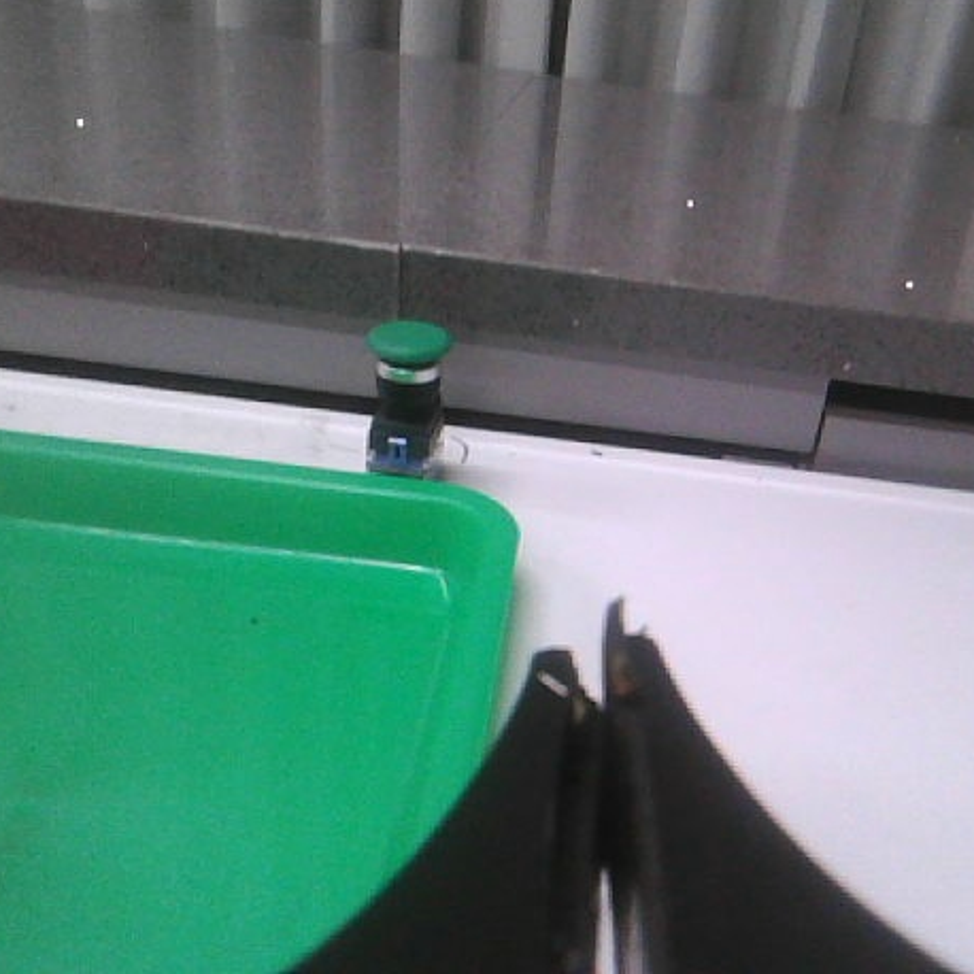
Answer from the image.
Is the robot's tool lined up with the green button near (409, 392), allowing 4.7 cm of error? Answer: No
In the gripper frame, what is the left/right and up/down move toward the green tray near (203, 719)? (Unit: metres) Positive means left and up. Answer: [+0.13, -0.14]
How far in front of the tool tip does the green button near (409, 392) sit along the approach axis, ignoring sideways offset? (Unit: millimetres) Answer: 346
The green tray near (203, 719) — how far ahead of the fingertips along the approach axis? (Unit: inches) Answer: 8
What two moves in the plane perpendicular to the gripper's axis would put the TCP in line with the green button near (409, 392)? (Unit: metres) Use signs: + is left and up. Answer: [+0.08, -0.07]
